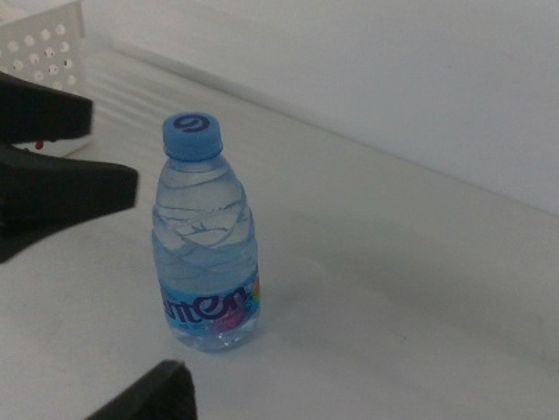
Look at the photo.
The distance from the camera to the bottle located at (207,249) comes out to 38.0 cm.
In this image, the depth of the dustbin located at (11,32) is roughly 50.3 cm.
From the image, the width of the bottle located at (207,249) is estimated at 6.2 cm.
